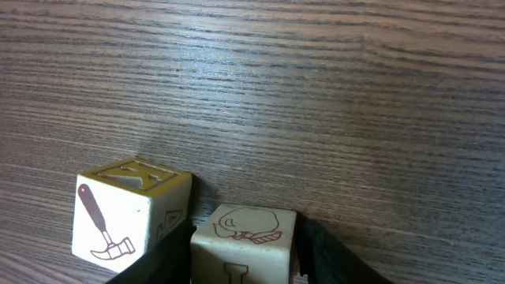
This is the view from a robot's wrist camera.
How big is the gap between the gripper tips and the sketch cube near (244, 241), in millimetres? 20 mm
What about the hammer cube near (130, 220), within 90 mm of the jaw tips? yes
